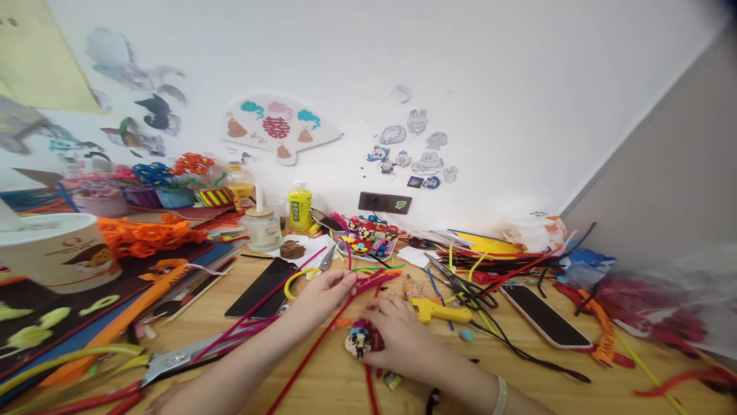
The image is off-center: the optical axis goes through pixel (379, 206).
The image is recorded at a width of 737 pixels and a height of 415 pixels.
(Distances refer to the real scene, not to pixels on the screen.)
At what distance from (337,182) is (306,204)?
131 millimetres

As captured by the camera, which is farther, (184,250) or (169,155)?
(169,155)

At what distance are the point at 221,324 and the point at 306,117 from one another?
0.58 m

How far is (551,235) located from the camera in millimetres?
564

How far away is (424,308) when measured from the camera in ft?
1.09

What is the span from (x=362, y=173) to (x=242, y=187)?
370 millimetres

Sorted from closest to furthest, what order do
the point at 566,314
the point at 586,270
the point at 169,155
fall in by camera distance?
the point at 566,314, the point at 586,270, the point at 169,155

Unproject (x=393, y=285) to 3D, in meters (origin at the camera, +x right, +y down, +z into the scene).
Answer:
(0.031, 0.228, 0.397)

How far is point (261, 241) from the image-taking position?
0.44 meters

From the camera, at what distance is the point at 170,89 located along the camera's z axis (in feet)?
1.44

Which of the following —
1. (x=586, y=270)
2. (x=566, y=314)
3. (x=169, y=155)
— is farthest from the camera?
(x=169, y=155)

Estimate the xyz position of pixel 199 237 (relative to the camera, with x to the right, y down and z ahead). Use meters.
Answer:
(-0.399, 0.092, 0.408)

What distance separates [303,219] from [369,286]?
31.8 cm

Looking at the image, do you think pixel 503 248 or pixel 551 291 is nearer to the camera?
pixel 551 291

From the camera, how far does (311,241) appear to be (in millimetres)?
502

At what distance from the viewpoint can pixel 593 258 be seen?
46.5 cm

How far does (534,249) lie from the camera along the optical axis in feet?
1.79

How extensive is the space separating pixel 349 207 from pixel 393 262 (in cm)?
27.8

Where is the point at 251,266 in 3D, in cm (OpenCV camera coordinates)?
(-28.1, 17.4, 40.5)

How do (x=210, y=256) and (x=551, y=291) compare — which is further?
(x=551, y=291)

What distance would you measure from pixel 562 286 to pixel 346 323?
1.786 ft

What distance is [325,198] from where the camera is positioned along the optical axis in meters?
0.61

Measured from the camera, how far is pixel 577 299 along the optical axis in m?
0.42
